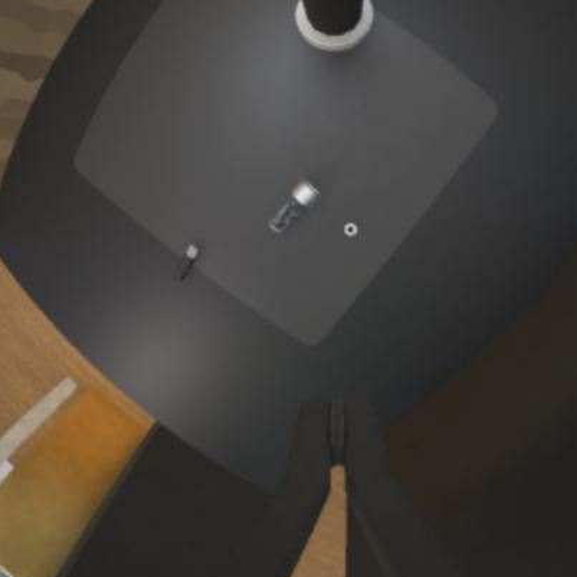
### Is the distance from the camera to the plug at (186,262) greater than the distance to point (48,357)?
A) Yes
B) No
B)

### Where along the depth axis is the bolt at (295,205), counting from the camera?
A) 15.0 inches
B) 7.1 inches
A)

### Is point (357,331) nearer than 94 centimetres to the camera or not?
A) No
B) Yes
B)

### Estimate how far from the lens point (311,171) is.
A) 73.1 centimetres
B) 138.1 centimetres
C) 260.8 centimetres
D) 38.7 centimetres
D)

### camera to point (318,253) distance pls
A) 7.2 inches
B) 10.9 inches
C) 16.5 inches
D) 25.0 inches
C)

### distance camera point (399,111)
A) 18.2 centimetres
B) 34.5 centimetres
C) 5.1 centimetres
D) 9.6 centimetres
B)

